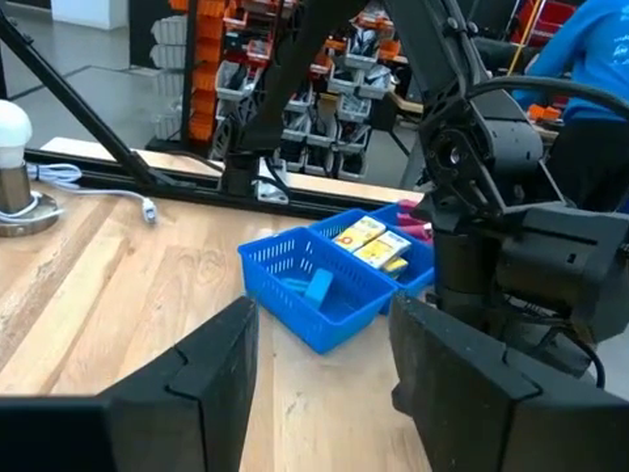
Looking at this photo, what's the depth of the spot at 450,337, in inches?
About 3.2 inches from the camera.
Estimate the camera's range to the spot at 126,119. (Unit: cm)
Its depth is about 312.2 centimetres.
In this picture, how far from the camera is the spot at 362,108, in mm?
Looks like 2234 millimetres.
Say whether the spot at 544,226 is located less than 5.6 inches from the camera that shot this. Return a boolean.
False
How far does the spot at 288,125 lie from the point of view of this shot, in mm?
Around 2261 millimetres.
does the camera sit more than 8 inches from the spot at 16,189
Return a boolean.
True
